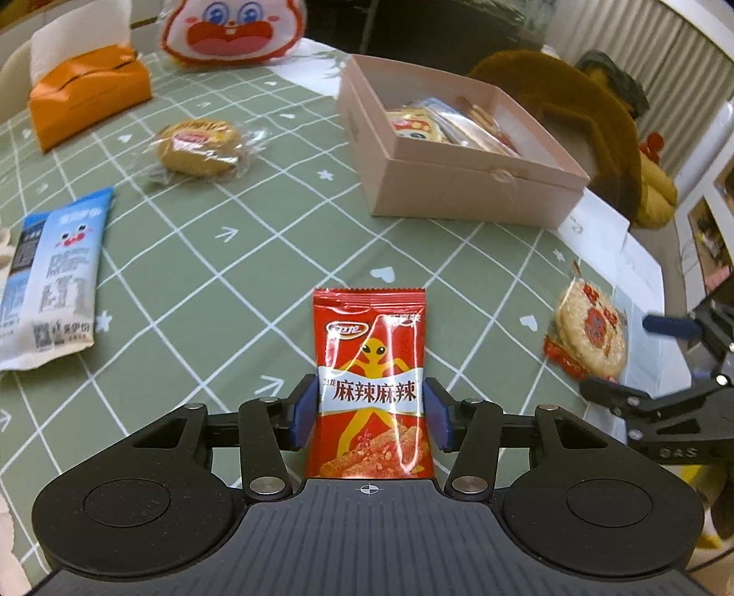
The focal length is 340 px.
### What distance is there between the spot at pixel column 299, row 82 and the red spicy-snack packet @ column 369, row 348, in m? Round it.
0.38 m

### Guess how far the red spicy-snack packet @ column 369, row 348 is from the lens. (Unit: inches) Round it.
6 in

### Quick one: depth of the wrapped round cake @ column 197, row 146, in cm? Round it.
21 cm

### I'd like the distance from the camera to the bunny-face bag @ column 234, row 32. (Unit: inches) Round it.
13 in

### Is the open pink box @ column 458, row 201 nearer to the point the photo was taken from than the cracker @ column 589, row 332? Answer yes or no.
No

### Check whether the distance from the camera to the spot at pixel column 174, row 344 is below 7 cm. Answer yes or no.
No

